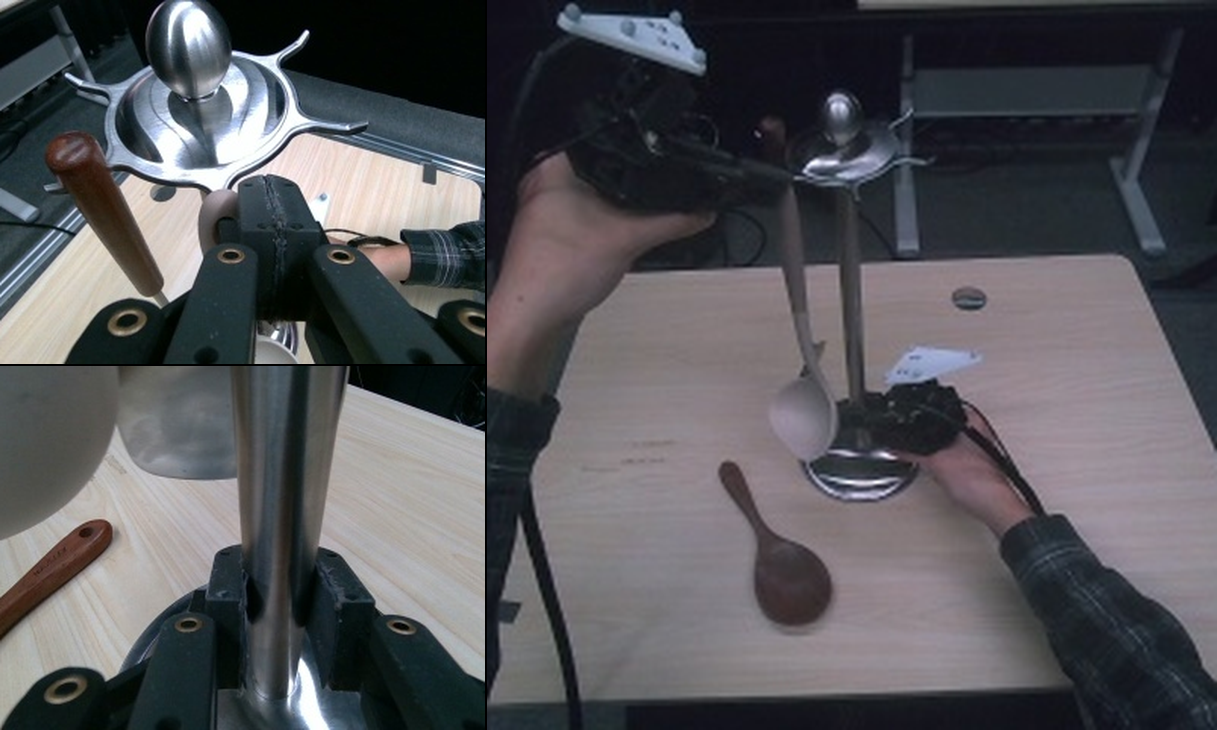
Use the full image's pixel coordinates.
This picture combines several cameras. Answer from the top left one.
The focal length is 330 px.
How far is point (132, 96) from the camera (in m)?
0.152
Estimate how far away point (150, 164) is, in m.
0.130
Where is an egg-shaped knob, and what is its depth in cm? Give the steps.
Location: (188, 41)
Edge pixels: (146, 49), (231, 49)
Size in the image = 231 − 146 = 85 px
True size ≈ 3.2 cm
Depth = focal length × true size ÷ size in the image = 330 × 3.2 ÷ 85 = 12.4 cm
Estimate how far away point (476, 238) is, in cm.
39.0
